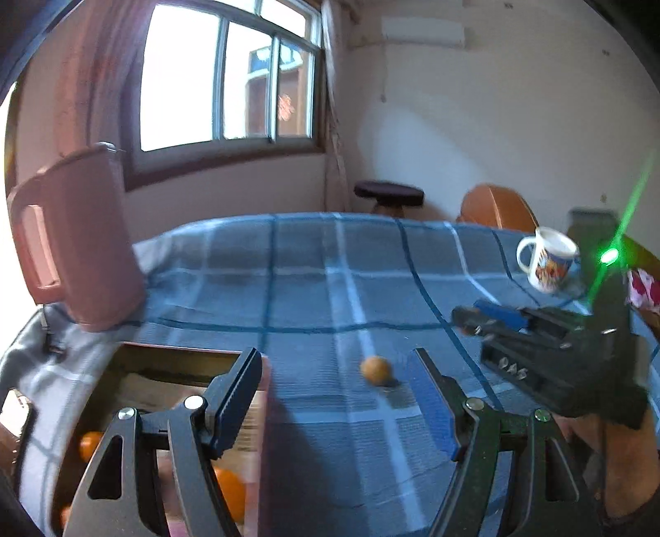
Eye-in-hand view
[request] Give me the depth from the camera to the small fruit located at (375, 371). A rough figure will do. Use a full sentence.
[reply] The small fruit located at (375, 371) sits 20 centimeters from the camera.
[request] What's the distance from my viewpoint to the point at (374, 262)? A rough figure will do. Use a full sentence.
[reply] Measured from the camera, the point at (374, 262) is 36 centimeters away.
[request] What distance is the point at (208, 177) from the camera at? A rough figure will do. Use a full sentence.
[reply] The point at (208, 177) is at a depth of 111 centimeters.
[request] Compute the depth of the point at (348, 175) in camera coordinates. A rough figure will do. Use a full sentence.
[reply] The camera's distance to the point at (348, 175) comes out to 249 centimeters.
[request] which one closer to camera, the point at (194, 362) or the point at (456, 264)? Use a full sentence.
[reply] Comparing how far the point at (194, 362) and the point at (456, 264) are from the camera, the nearer is the point at (194, 362).
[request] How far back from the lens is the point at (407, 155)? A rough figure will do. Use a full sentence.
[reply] The range from the camera to the point at (407, 155) is 215 centimeters.
